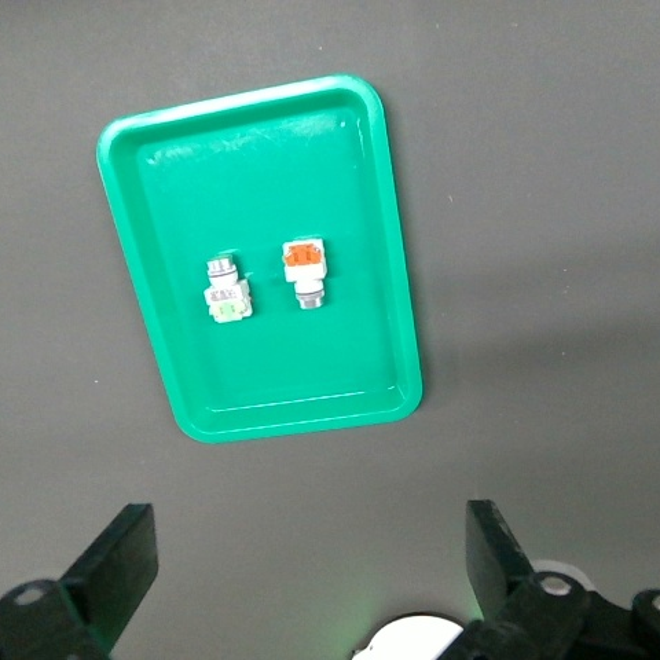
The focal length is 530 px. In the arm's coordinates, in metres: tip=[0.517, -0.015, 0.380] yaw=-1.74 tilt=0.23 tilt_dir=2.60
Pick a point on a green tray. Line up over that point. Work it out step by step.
Green tray: at (239, 175)
Where the gripper would land: (367, 283)
Gap right in the image ≈ -0.121 m
Gap up in the image ≈ 0.106 m
Image right, in the arm's axes = (cos(yaw), sin(yaw)) = (cos(-1.74), sin(-1.74)) = (-0.168, -0.986)
Image up, in the arm's axes = (-sin(yaw), cos(yaw)) = (0.986, -0.168)
Move = gap right × image right + gap up × image up = -0.121 × (-0.168, -0.986) + 0.106 × (0.986, -0.168) = (0.125, 0.101) m
New position = tip + move = (0.517, -0.015) + (0.125, 0.101) = (0.642, 0.086) m
Length of the move = √(0.125² + 0.101²) = 0.161 m
Lined up to begin with (within 0.02 m)? 0.161 ≥ 0.02, so no
